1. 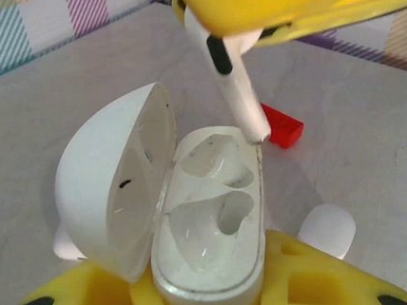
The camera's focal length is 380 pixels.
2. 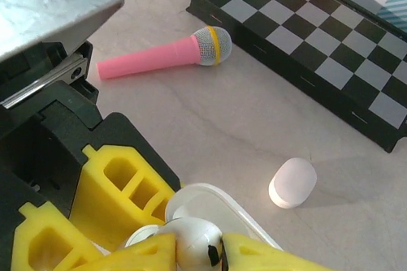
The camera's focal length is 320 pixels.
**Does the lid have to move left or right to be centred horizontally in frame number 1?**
right

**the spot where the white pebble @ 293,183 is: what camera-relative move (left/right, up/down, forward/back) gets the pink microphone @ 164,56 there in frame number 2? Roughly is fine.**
14 centimeters right, then 15 centimeters down, then 7 centimeters back

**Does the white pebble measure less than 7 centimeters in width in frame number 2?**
yes

